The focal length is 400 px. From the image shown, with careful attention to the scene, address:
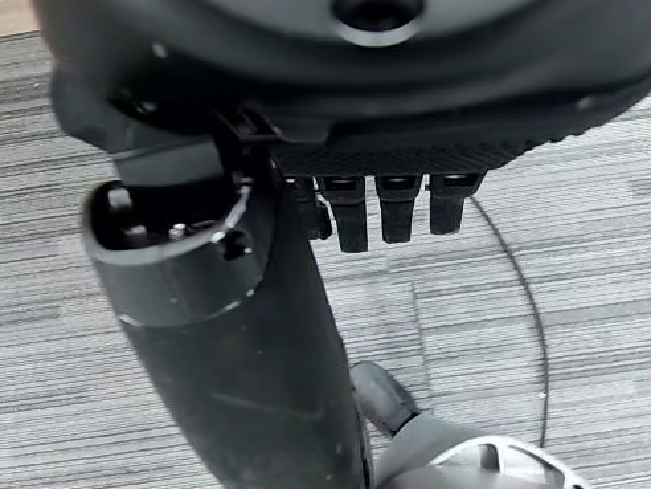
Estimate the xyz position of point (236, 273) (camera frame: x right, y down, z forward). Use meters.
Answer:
(-0.011, 0.004, 0.052)

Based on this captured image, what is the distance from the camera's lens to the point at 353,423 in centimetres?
8.8

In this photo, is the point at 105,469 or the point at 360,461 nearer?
the point at 360,461

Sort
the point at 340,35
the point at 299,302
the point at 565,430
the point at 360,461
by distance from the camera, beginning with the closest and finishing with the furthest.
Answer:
the point at 340,35, the point at 299,302, the point at 360,461, the point at 565,430

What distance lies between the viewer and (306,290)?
0.065 meters

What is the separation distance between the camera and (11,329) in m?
0.600

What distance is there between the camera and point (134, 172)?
0.052 metres

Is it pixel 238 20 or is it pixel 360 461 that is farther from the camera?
pixel 360 461

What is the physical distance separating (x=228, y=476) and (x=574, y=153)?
2.196 ft

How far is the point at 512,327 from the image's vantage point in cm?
54.8

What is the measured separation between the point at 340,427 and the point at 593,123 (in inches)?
2.82

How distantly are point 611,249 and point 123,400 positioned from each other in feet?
2.377

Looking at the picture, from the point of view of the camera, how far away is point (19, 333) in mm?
597

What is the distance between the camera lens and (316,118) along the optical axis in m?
0.049

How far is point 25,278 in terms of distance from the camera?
0.608 meters

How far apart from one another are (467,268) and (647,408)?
0.317 m

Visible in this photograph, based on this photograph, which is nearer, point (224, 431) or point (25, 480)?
point (224, 431)

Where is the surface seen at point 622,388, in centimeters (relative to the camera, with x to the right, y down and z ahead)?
(41.8, 20.2, 51.9)

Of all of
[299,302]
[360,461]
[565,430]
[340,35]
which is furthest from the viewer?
[565,430]

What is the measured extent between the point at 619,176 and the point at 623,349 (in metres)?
0.252

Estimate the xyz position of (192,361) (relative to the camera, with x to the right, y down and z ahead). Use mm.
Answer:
(-20, 17, 60)

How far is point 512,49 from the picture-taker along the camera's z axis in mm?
47
